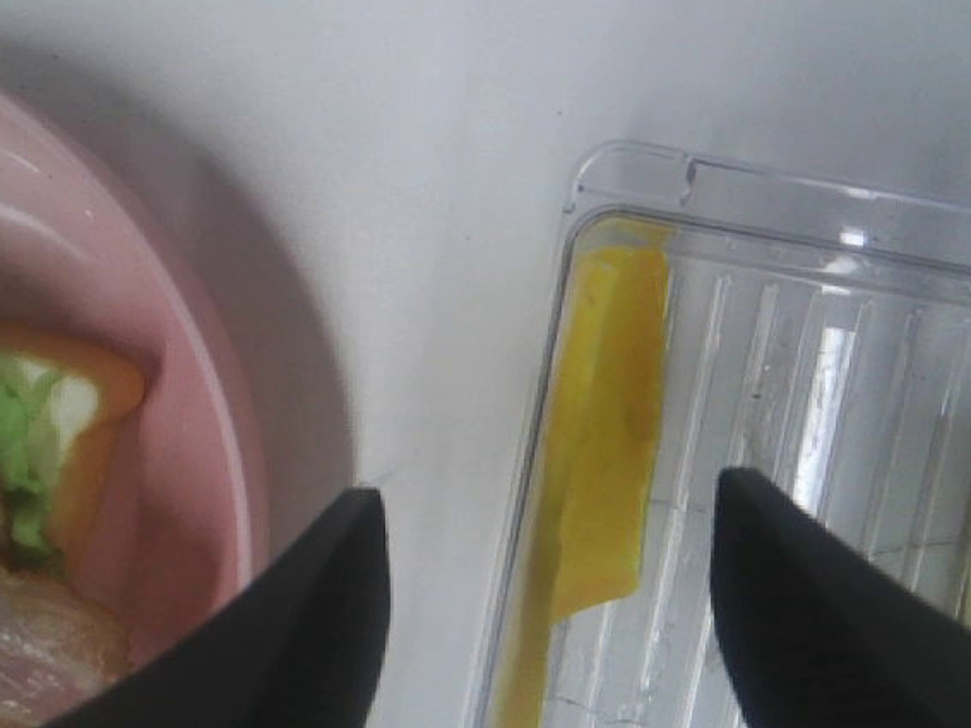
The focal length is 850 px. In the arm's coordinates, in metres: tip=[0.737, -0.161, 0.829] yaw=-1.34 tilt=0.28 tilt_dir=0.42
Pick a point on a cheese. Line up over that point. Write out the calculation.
Cheese: at (601, 435)
Spot straight below the gripper: (539, 498)
Offset right in the image ~ 0.012 m
Offset up in the image ~ 0.002 m
Image right, in the arm's axes = (cos(yaw), sin(yaw)) = (cos(-1.34), sin(-1.34)) = (0.229, -0.973)
Image up, in the arm's axes = (-sin(yaw), cos(yaw)) = (0.973, 0.229)
Move = offset right * image right + offset up * image up = 0.012 * (0.229, -0.973) + 0.002 * (0.973, 0.229) = (0.005, -0.011) m
Target = tip + move = (0.737, -0.161) + (0.005, -0.011) = (0.742, -0.172) m
Length of the move = sqrt(0.005**2 + (-0.011)**2) = 0.012 m
Lined up before moving (within 0.02 m)? 0.012 < 0.02, so yes
